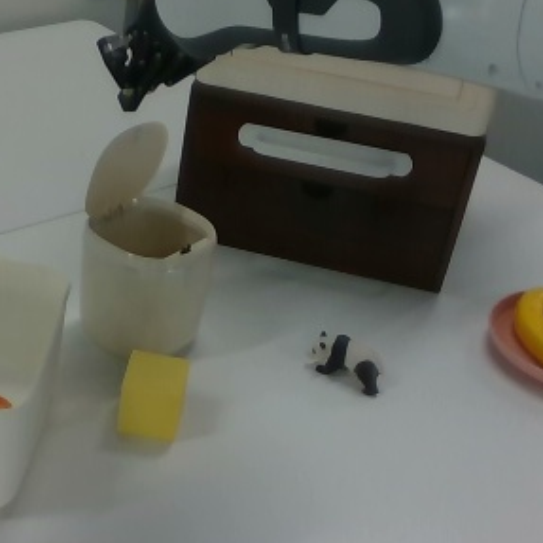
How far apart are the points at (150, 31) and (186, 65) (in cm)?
9.2
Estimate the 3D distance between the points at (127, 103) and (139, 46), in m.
0.10
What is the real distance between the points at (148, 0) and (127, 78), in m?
0.09
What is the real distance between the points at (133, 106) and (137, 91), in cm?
2.9
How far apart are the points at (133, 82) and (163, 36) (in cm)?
9.3
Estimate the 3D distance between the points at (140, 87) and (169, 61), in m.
0.05
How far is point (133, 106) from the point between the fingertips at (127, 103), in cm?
1.1
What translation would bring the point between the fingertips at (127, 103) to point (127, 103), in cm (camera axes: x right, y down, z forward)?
0.0, 0.3, -1.5
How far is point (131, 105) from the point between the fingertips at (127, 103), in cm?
1.6
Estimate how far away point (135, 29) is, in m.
1.09
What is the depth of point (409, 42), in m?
0.75
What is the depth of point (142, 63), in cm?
111.8
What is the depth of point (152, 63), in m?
1.11
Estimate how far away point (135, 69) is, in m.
1.15
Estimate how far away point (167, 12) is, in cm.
88.4
